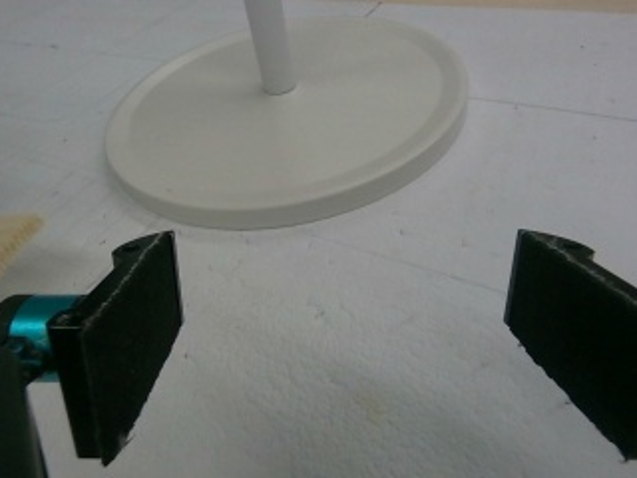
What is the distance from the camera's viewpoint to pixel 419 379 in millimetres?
130

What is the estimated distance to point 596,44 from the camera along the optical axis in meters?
0.258

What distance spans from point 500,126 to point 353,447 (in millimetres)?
167

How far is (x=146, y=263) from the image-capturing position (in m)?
0.085

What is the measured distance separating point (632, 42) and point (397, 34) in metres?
0.132

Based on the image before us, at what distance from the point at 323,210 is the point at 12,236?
12.1 cm

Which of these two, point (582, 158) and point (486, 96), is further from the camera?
point (486, 96)

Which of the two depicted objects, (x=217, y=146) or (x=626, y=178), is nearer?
(x=626, y=178)

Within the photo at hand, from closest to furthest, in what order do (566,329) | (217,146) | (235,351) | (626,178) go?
(566,329), (235,351), (626,178), (217,146)

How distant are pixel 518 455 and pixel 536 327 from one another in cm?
4.4

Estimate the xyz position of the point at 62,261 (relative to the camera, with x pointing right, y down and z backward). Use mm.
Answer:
(-113, 10, -186)

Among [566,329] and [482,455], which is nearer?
[566,329]

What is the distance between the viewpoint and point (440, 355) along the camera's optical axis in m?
0.135

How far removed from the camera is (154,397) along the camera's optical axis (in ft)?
0.446

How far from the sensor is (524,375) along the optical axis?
0.128m

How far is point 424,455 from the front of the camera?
11.6 centimetres

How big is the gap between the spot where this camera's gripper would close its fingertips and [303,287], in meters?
0.049

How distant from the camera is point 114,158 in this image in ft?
0.728

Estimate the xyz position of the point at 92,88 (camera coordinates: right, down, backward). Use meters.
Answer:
(-0.169, -0.112, -0.313)

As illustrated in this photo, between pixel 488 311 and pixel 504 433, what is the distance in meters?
0.039

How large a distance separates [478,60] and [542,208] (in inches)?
5.17

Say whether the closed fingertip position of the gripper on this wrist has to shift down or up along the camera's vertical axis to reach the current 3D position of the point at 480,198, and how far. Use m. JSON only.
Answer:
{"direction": "up", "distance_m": 0.023}

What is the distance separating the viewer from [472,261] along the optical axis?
0.158 m

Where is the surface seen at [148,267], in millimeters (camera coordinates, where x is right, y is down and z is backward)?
(-34, 6, -86)

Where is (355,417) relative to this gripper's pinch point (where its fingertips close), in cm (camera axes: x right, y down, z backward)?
(0.7, 4.5, -1.2)

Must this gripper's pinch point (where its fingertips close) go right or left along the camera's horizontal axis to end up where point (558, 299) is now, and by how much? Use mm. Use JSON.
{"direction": "right", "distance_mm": 43}

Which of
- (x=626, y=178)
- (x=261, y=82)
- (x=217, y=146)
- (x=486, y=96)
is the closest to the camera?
(x=626, y=178)
